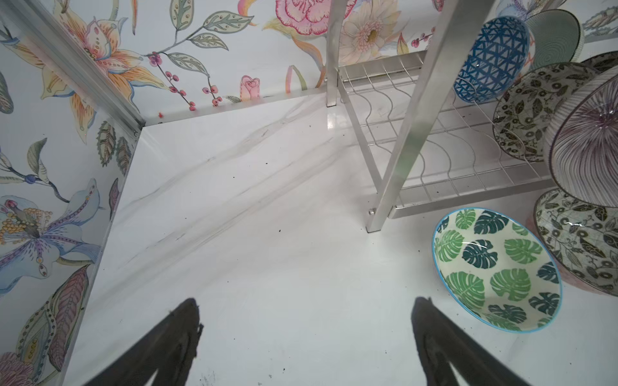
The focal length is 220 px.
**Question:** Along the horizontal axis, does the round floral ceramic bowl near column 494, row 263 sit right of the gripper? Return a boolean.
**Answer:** True

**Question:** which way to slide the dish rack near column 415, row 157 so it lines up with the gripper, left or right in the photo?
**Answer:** Left.

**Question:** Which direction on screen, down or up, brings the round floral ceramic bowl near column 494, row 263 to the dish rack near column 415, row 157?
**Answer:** Up.

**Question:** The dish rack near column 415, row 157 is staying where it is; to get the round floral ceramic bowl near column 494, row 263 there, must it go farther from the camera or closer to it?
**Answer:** Closer.

